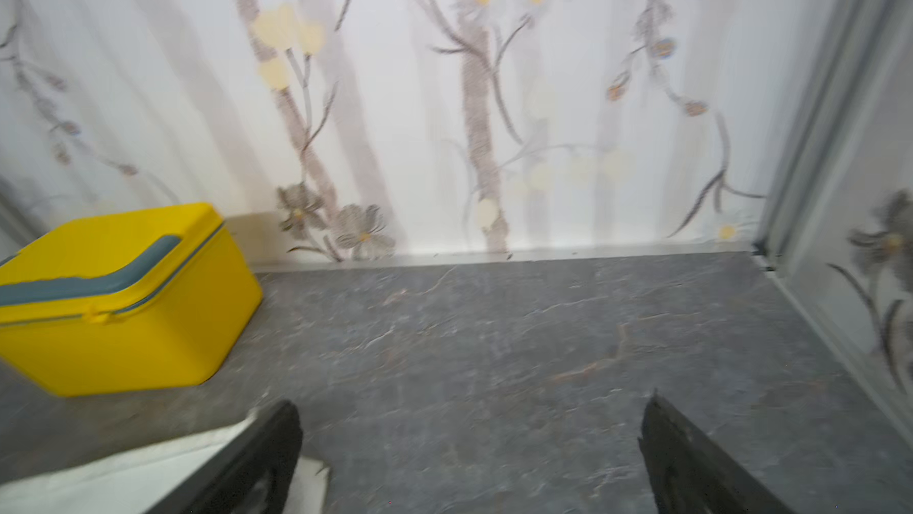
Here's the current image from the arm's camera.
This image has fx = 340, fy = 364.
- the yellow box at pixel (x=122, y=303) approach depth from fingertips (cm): 20.3
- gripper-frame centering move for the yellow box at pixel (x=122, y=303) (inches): 13.2 left; 4.9 down
